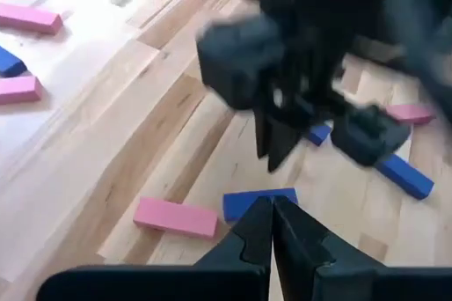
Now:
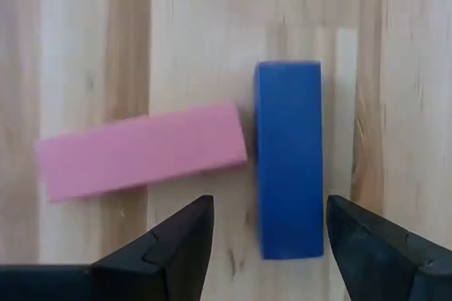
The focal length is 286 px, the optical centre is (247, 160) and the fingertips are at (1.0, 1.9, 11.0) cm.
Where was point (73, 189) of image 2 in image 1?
[142, 217]
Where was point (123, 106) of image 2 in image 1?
[173, 198]
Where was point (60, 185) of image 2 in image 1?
[138, 214]
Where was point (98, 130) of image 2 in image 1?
[160, 202]
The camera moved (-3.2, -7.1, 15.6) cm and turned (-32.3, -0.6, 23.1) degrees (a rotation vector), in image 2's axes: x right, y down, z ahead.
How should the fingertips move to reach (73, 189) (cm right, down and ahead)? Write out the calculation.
In image 1: (142, 217)
Lens distortion: small
Corrected for the turn = (142, 217) rotated by (32.3, 0.6, -23.1) degrees = (142, 93)
Disparity in y = 93 − 189 = -96 px
Pixels from centre = 93 − 160 = -67 px
Depth = (focal length × move down − pixels from centre × move ahead) ÷ disparity = (286 × (-7.1) − (-67) × 15.6) ÷ (-96) = (-2030.6 − (-1045.2)) ÷ (-96) = -985.4 ÷ (-96) = 10.3 cm
Right of the camera = (x − centre x) × depth ÷ focal length = (73 − 247) × 10.3 ÷ 286 = -6.3 cm
Down from the camera = (y − centre y) × depth ÷ focal length = (189 − 160) × 10.3 ÷ 286 = 1.0 cm
Offset = (right, down, depth) − fingertips = (-6.3, 1.0, 10.3) − (1.0, 1.9, 11.0) = (-7.3, -0.9, -0.7) cm
Between the fingers? no
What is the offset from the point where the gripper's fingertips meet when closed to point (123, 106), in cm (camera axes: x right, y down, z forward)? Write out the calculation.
In image 1: (173, 198)
Lens distortion: small
Corrected for the turn = (173, 198) rotated by (32.3, 0.6, -23.1) degrees = (160, 62)
Disparity in y = 62 − 106 = -44 px
Pixels from centre = 62 − 160 = -98 px
Depth = (focal length × move down − pixels from centre × move ahead) ÷ disparity = (286 × (-7.1) − (-98) × 15.6) ÷ (-44) = (-2030.6 − (-1528.8)) ÷ (-44) = -501.8 ÷ (-44) = 11.4 cm
Right of the camera = (x − centre x) × depth ÷ focal length = (123 − 247) × 11.4 ÷ 286 = -4.9 cm
Down from the camera = (y − centre y) × depth ÷ focal length = (106 − 160) × 11.4 ÷ 286 = -2.2 cm
Offset = (right, down, depth) − fingertips = (-4.9, -2.2, 11.4) − (1.0, 1.9, 11.0) = (-5.9, -4.1, 0.4) cm
Between the fingers? no
